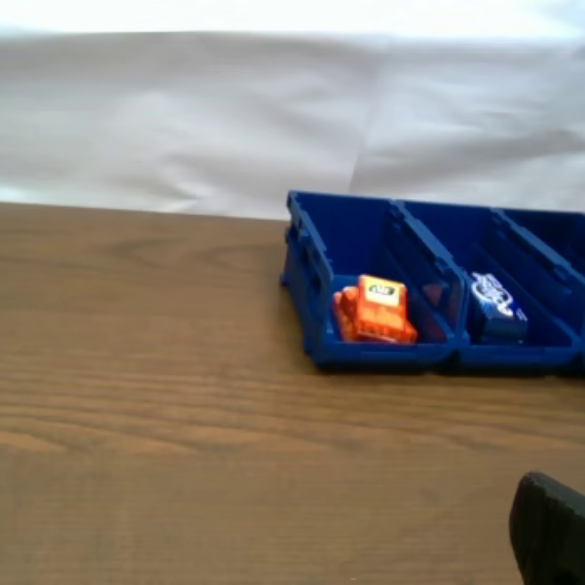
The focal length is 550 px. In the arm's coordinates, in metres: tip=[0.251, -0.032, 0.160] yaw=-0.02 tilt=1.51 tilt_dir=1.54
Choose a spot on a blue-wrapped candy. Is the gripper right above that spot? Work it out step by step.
Blue-wrapped candy: pixel (502, 320)
Spot straight below the gripper: below the picture
Gap right in the picture ≈ 0.190 m
Gap up in the picture ≈ 0.282 m
Picture right, in the arm's axes = (cos(yaw), sin(yaw)) = (cos(-0.02), sin(-0.02)) = (1.000, -0.020)
Picture up, in the arm's axes = (-sin(yaw), cos(yaw)) = (0.020, 1.000)
Move = gap right · picture right + gap up · picture up = 0.190 · (1.000, -0.020) + 0.282 · (0.020, 1.000) = (0.196, 0.278) m
Goal = tip + move = (0.251, -0.032) + (0.196, 0.278) = (0.447, 0.246) m
Length of the move = √(0.196² + 0.278²) = 0.340 m
Lined up (within 0.02 m)? 0.340 ≥ 0.02, so no
